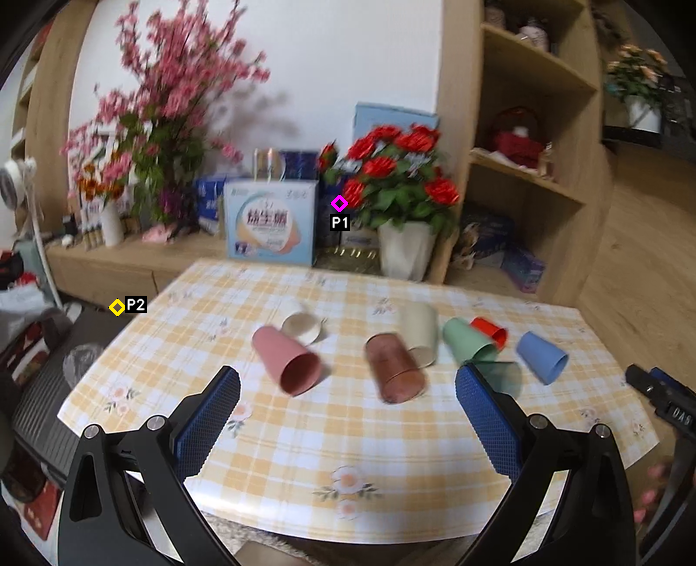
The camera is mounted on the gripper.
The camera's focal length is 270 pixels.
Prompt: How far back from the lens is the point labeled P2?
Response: It's about 81.8 centimeters away.

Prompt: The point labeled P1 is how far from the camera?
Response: I'd say 84.1 centimeters.

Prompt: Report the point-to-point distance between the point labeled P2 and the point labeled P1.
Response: Roughly 100.7 centimeters in a straight line.

